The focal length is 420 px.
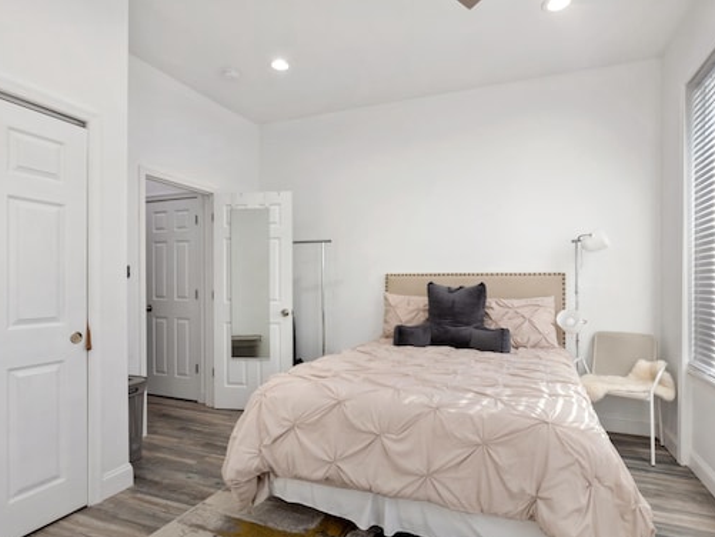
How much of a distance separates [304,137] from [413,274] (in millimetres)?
1936

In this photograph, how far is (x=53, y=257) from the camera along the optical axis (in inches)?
86.4

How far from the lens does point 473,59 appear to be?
334cm

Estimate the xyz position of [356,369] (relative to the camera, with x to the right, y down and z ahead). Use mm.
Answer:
(-5, 593, 2434)

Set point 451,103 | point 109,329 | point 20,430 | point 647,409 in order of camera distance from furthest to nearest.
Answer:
point 451,103 → point 647,409 → point 109,329 → point 20,430

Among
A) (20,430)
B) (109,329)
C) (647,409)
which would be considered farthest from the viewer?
(647,409)

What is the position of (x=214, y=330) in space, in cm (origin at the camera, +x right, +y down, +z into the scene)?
(-141, 62, 415)

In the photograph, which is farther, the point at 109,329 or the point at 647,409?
the point at 647,409

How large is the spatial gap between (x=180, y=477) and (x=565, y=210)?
3.55m

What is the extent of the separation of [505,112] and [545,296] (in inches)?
66.2

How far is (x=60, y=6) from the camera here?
2269 millimetres

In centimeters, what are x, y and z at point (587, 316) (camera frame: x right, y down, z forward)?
(193, 40, 344)

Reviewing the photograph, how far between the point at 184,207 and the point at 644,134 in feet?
14.1

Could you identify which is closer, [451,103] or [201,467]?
[201,467]

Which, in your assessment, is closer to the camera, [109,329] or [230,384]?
[109,329]

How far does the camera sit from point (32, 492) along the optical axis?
2.06 meters

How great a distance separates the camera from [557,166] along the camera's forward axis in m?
3.58

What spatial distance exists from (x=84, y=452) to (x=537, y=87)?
4.23m

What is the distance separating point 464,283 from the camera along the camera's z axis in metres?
3.80

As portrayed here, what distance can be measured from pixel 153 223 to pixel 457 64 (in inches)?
137

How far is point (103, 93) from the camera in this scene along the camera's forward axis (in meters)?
2.46

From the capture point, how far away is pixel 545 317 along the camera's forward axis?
10.9 ft

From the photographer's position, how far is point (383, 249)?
4201 mm
